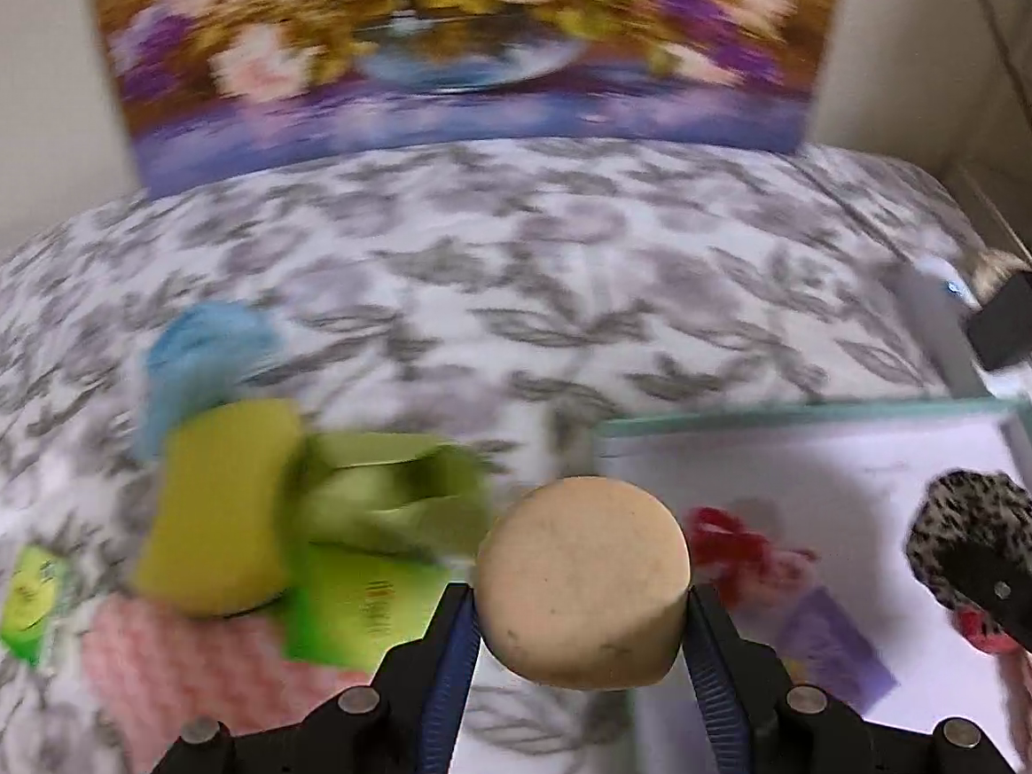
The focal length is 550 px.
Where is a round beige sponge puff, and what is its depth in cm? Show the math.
Position in the image: (585, 582)
Opposite edges: (473, 583), (691, 583)
Size in pixels = 691 - 473 = 218 px
Real size: about 4.6 cm
Distance = focal length * real size / size in pixels = 550 * 4.6 / 218 = 11.6 cm
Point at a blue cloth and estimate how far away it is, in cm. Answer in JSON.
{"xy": [211, 355], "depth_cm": 20.9}
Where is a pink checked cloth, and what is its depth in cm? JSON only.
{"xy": [180, 657], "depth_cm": 17.4}
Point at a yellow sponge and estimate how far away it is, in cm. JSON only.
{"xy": [224, 506], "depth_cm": 18.9}
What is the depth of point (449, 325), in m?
0.283
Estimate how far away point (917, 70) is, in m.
0.352
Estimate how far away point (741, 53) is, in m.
0.316
